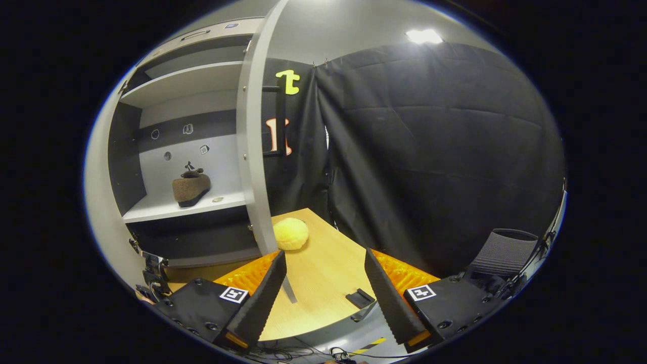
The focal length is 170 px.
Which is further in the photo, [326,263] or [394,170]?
[394,170]

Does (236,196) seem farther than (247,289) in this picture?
Yes

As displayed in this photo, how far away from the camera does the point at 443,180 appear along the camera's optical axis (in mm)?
579

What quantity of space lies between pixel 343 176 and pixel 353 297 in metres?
0.853

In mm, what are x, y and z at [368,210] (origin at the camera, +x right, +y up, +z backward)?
(255, -161, -906)

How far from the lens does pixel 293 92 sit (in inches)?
39.89

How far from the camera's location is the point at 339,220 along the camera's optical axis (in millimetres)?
1073

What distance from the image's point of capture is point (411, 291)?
2.42 inches

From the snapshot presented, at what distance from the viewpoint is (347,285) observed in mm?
413

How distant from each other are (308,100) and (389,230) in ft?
3.928

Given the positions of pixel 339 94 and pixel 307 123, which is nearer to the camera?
pixel 339 94

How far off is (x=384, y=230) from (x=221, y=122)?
102.3cm

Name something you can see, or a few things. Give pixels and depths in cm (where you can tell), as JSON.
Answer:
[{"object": "yellow fluffy ball", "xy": [290, 233], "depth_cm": 58.4}, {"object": "white shelf", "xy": [166, 208]}, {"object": "grey chair", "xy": [500, 252]}, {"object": "matching shoe", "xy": [190, 187], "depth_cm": 32.7}]

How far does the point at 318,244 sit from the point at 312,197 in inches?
22.46

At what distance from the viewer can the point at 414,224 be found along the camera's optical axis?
72.1cm

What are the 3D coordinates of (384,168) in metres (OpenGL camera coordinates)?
(0.323, 0.102, -0.815)

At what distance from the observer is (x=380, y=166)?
83.5 centimetres

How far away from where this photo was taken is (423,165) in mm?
645
